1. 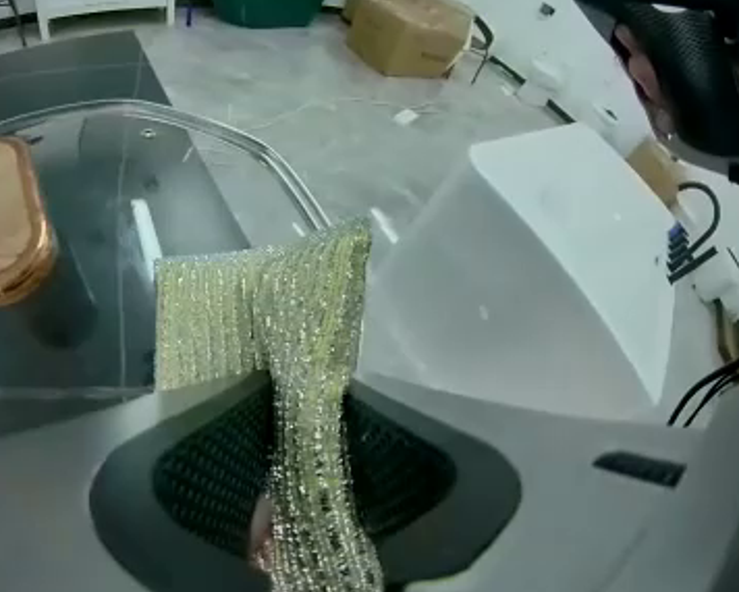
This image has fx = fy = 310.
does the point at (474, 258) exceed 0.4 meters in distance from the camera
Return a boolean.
true
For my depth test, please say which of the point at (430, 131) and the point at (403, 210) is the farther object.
the point at (430, 131)
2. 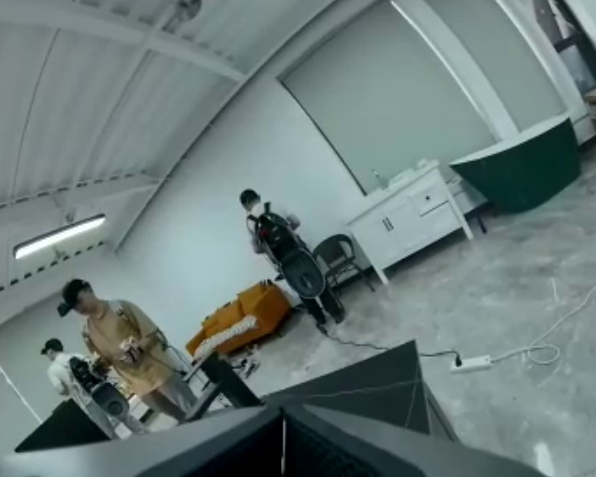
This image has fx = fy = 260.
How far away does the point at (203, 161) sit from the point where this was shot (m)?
roughly 3.5 meters
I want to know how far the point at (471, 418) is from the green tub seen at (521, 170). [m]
roughly 2.1 meters
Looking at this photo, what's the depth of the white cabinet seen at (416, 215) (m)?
roughly 2.4 meters
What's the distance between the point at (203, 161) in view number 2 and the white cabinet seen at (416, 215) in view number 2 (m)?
roughly 2.8 meters
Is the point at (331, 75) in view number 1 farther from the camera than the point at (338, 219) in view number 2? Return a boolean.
false
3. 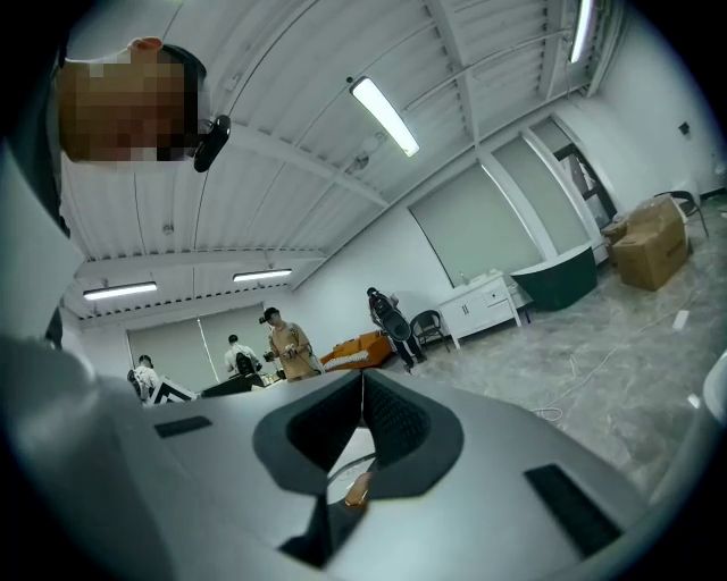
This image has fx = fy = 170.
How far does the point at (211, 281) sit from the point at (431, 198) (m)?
roughly 4.9 meters
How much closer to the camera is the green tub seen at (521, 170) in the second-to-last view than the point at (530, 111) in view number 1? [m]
1.2 meters
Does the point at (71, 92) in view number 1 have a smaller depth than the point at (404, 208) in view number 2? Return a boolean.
true
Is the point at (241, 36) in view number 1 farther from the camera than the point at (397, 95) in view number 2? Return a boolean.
false
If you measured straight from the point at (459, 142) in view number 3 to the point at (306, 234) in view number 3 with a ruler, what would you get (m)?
roughly 3.2 meters
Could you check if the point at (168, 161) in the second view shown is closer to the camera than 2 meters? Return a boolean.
false
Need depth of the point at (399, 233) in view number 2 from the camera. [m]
roughly 2.5 meters
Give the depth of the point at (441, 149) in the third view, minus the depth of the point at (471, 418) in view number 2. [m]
1.4 meters
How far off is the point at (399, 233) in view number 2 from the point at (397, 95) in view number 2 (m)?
roughly 1.6 meters
